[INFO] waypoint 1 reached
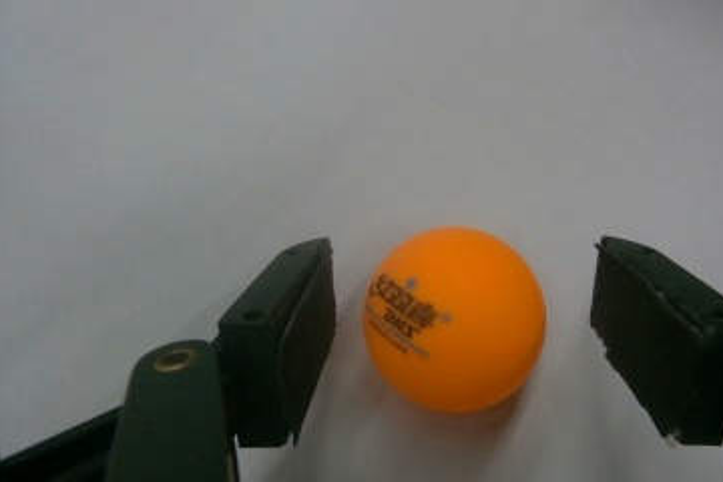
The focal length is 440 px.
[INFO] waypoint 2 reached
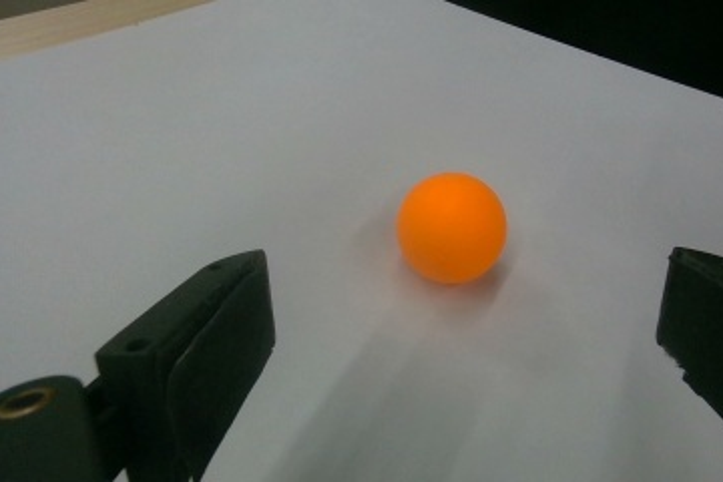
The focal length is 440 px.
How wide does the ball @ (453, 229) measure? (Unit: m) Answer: ~0.038 meters
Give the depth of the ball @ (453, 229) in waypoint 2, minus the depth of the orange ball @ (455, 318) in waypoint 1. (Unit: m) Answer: 0.064 meters
